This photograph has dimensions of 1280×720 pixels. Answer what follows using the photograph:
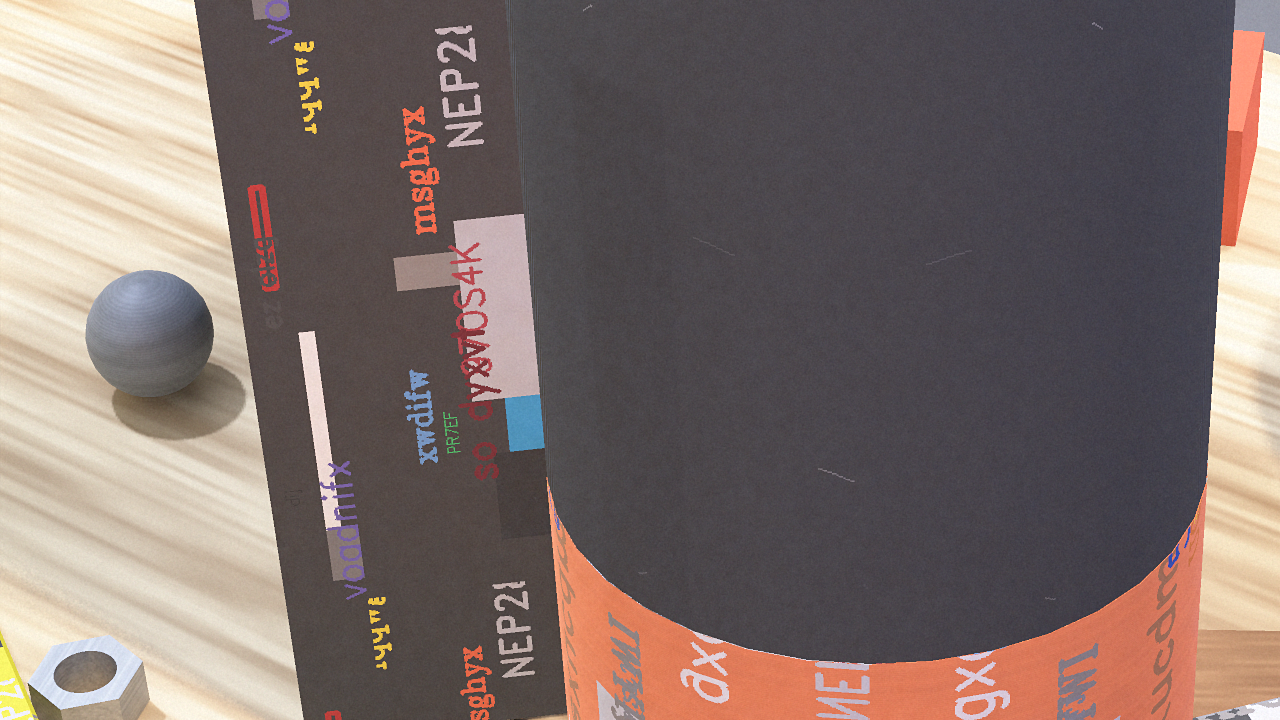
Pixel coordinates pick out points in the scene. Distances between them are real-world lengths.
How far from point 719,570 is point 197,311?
1.073 ft

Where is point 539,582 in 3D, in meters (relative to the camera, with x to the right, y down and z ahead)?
(-0.019, 0.041, 0.611)

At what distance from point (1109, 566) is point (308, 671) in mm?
244

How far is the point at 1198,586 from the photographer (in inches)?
17.26

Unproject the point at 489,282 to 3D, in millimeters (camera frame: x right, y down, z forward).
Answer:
(-26, -13, 571)

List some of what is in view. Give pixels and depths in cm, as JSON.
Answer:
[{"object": "ball", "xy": [149, 333], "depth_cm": 70.4}]

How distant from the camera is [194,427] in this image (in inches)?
28.04

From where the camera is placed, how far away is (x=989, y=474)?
38.9 cm

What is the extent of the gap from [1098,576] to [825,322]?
2.24 inches

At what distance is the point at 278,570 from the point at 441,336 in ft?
0.37

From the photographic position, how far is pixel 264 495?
0.69 m

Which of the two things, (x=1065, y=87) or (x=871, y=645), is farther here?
(x=871, y=645)

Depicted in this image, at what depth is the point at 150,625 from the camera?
659mm

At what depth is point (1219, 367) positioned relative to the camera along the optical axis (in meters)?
0.71

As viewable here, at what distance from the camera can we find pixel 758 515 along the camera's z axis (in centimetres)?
39.5

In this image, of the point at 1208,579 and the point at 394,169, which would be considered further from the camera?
the point at 1208,579

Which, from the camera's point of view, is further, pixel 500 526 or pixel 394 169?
pixel 500 526

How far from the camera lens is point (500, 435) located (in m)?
0.59
